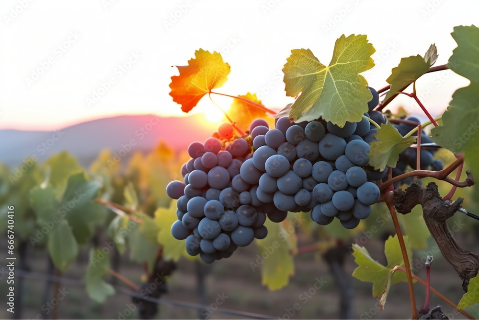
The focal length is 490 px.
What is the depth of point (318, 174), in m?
0.278
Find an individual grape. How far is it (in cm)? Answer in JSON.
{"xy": [341, 130], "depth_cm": 27.5}
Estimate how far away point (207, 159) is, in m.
0.301
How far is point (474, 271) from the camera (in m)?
0.264
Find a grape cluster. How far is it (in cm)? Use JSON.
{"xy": [271, 181], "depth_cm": 28.2}
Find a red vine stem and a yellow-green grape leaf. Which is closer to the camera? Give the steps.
Red vine stem: pixel (247, 101), depth ~ 32.6 cm
Yellow-green grape leaf: pixel (330, 82), depth ~ 27.5 cm
Comparison: 27.5 < 32.6
Closer to the camera: yellow-green grape leaf
